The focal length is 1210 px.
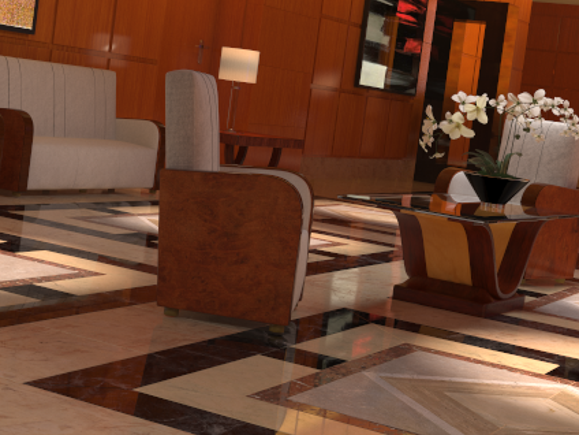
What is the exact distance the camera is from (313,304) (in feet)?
18.0

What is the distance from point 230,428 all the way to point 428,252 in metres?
2.79

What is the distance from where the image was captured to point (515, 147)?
770cm

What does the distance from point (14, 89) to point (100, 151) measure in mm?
785

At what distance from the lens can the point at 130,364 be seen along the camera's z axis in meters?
3.88

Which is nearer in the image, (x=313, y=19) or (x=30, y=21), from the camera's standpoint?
(x=30, y=21)

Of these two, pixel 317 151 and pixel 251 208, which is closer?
pixel 251 208

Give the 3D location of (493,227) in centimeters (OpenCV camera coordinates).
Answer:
(106, 5, 638)

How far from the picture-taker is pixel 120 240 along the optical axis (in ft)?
22.1

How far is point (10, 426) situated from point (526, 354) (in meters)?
2.55

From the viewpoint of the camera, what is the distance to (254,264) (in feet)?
15.2

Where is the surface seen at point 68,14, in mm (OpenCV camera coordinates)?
(-1754, -1611, 9463)

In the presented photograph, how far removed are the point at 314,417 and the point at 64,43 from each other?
651 centimetres

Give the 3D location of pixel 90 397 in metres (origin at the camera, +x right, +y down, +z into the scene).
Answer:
(-0.56, 0.50, 3.43)

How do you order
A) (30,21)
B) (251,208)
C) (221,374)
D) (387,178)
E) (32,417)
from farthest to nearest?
(387,178)
(30,21)
(251,208)
(221,374)
(32,417)

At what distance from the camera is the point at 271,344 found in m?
4.50

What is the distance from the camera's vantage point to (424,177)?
1645 centimetres

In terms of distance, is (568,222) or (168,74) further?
(568,222)

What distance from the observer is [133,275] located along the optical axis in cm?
559

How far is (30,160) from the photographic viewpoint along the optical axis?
813 centimetres

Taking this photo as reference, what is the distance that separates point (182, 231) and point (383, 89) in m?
11.0

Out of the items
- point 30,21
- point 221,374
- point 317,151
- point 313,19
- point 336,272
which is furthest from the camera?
point 317,151

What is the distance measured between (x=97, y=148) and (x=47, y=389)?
5.51 metres
